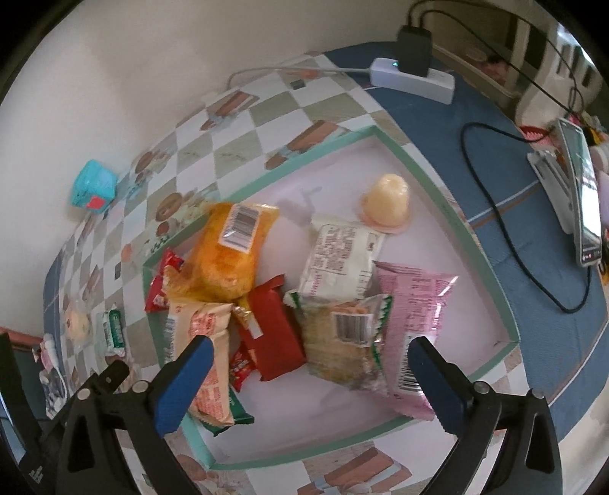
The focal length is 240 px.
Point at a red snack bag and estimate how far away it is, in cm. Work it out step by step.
Position in the image: (267, 323)
Opposite edges: (257, 286), (280, 375)
Size in the image = √((280 - 257)² + (375 - 286)²) = 92 px
True size ≈ 7.0 cm
Depth = focal length · true size / size in the image = 240 · 7.0 / 92 = 18.3 cm
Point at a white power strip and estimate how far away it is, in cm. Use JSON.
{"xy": [436, 86], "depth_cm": 19.7}
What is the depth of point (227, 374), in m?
0.156
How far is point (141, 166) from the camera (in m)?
0.329
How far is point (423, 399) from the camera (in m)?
0.120
